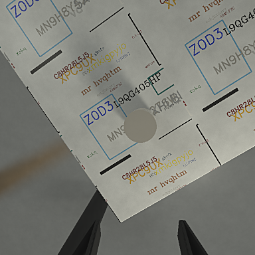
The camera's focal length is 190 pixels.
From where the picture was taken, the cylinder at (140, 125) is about 12.4 in away.
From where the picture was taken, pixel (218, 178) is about 40.8 in away.
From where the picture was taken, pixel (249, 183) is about 40.1 in away.
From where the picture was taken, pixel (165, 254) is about 44.8 in away.
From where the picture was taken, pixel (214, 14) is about 13.7 in away.
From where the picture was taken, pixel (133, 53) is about 14.8 in away.
